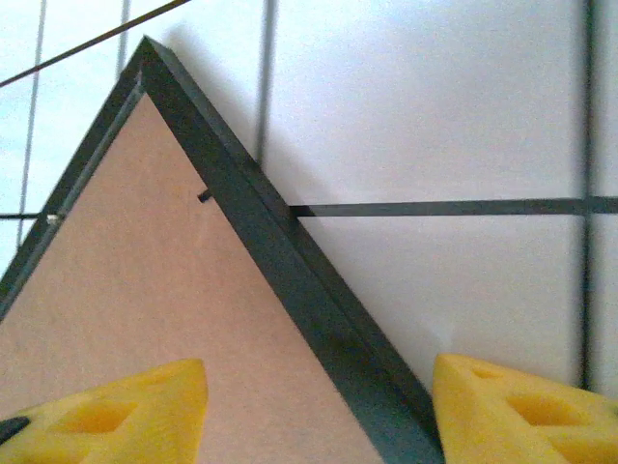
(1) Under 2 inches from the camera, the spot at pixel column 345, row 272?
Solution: no
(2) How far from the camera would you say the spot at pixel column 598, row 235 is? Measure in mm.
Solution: I'd estimate 87 millimetres.
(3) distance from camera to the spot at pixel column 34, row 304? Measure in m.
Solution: About 0.225 metres.
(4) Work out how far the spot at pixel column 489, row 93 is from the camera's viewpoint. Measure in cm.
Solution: The camera is 10.2 centimetres from the spot at pixel column 489, row 93.
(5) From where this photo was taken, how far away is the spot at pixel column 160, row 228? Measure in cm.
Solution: The camera is 16.9 centimetres from the spot at pixel column 160, row 228.
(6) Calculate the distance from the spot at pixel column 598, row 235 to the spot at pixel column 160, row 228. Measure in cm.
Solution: Just about 15.6 centimetres.
